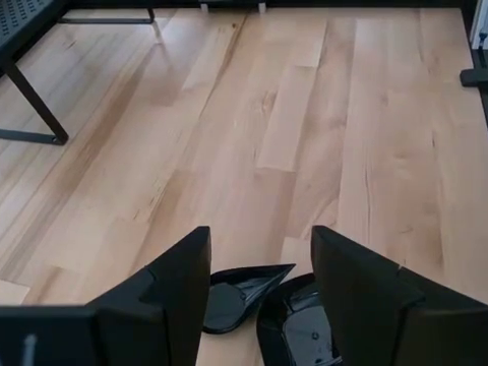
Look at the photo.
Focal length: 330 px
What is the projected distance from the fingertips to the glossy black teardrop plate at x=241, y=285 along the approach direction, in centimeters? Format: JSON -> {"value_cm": 14}
